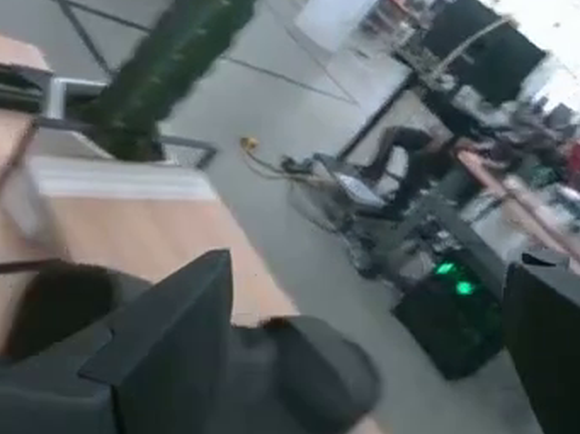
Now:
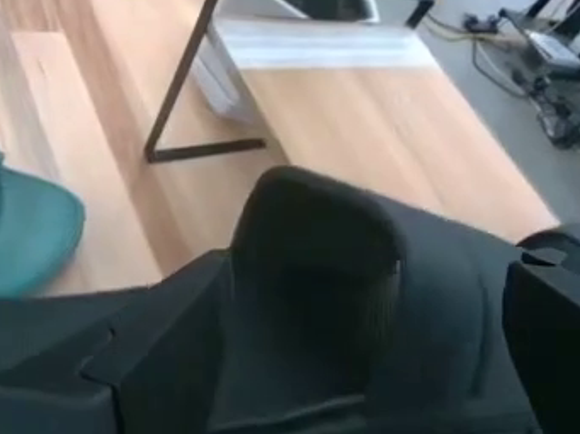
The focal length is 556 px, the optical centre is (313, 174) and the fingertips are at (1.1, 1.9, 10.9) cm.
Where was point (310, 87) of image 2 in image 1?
[106, 214]
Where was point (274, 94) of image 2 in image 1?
[73, 217]
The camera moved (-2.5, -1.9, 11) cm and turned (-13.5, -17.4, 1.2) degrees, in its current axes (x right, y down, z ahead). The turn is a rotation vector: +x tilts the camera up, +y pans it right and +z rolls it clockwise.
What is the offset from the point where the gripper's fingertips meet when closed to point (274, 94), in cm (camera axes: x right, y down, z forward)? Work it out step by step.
In image 1: (73, 217)
Lens distortion: small, but there's too little parallax to triangulate reliably
Depth ≈ 33.5 cm
Right of the camera = (x − centre x) × depth ÷ focal length = (274 − 313) × 33.5 ÷ 556 = -2.3 cm
Down from the camera = (y − centre y) × depth ÷ focal length = (94 − 174) × 33.5 ÷ 556 = -4.8 cm
Offset = (right, down, depth) − fingertips = (-2.3, -4.8, 33.5) − (1.1, 1.9, 10.9) = (-3.4, -6.7, 22.6) cm
Between the fingers? no
